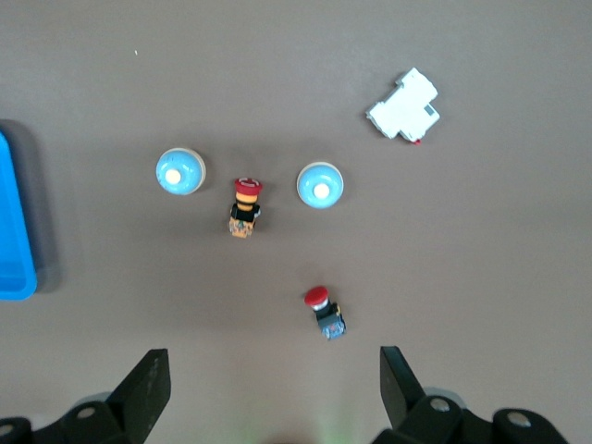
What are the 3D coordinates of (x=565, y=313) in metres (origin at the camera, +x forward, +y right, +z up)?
(0.554, 0.419, -0.140)

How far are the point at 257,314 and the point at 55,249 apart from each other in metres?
0.325

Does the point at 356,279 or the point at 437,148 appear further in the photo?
the point at 356,279

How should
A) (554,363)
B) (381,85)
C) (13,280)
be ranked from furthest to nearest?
(554,363), (13,280), (381,85)

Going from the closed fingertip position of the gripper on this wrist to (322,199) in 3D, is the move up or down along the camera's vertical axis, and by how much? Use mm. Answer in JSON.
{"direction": "up", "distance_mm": 91}

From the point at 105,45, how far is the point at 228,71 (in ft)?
0.521

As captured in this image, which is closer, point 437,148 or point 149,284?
point 437,148

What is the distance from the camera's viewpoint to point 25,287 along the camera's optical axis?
52.3 cm

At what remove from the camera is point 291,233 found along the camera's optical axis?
52.5 centimetres

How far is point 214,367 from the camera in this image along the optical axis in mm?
600

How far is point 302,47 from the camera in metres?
0.447

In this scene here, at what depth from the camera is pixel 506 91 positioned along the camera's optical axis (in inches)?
17.97

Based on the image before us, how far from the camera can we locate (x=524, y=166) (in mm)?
486

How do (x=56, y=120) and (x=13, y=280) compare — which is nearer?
(x=56, y=120)

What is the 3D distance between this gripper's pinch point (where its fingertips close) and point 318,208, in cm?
36.0

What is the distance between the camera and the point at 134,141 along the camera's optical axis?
1.602 feet

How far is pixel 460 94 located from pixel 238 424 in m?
0.640

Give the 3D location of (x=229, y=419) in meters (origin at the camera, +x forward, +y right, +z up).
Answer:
(0.635, -0.122, -0.350)

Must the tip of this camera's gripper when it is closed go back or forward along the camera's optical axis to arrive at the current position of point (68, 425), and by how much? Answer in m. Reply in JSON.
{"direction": "back", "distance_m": 0.066}

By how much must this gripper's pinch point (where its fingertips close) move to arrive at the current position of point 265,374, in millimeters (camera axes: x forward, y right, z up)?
(439, -43, -195)

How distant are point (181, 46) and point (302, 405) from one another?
1.933 feet

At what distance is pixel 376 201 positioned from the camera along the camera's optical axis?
0.507 meters

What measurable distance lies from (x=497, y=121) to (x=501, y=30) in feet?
0.355

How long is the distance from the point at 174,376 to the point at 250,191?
0.363 meters

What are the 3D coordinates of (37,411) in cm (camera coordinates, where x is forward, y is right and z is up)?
(63.8, -46.8, -33.8)

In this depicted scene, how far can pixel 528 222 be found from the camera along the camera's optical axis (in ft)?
1.674

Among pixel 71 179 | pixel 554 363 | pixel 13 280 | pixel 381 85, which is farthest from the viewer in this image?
pixel 554 363
